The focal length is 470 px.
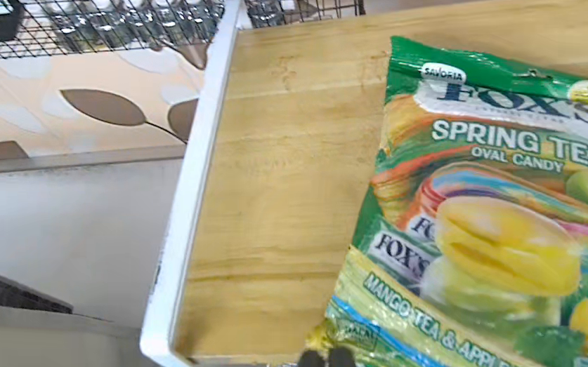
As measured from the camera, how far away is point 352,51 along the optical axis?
28.6 centimetres

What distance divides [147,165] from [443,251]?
2.035 feet

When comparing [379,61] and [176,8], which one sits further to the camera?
[176,8]

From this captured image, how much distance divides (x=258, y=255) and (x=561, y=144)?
14.4 centimetres

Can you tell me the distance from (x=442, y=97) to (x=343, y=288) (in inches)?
3.85

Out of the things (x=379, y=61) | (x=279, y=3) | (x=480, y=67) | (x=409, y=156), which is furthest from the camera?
(x=279, y=3)

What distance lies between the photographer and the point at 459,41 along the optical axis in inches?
10.59

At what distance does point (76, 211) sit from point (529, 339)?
0.680 metres

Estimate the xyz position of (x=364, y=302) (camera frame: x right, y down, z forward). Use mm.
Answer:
(28, 41, 186)

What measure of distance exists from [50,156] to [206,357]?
2.251 feet

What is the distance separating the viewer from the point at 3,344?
0.352m

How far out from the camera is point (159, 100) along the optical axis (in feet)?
2.219

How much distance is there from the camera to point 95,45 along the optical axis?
36.6cm

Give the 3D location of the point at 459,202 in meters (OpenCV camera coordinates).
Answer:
(0.067, 0.006, 0.188)

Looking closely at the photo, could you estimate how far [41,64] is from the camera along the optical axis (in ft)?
2.087

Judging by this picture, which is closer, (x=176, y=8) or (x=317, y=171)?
(x=317, y=171)

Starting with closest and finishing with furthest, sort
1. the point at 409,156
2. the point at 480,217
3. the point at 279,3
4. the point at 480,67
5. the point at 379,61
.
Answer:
the point at 480,217 → the point at 409,156 → the point at 480,67 → the point at 379,61 → the point at 279,3

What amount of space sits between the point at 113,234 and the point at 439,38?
1.790ft

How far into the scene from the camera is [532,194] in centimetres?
18.2

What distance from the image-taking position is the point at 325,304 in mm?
217

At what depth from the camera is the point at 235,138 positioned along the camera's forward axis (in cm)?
27.4

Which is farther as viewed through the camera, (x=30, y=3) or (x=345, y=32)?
(x=30, y=3)

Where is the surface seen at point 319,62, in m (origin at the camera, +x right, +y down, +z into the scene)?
(0.017, -0.072, 0.288)
